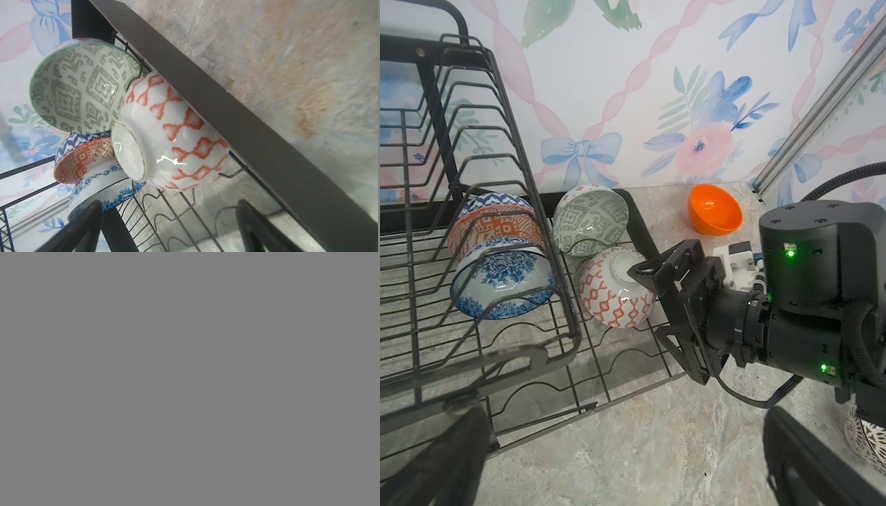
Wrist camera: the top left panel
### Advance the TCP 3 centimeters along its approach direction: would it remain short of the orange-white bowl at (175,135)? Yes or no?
No

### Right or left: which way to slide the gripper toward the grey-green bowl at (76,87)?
left

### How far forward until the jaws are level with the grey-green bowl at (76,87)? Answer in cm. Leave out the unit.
11.6

